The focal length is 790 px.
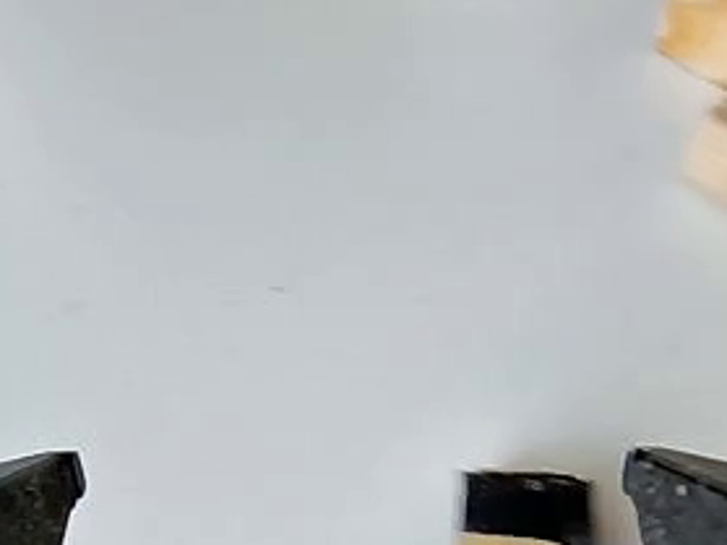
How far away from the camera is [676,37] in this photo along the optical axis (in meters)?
0.269

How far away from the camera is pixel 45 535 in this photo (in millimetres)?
86

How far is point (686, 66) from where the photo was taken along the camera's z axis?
0.270m

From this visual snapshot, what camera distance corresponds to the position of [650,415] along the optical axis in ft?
0.588

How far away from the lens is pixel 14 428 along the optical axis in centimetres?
19.9

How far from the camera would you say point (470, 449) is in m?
0.178
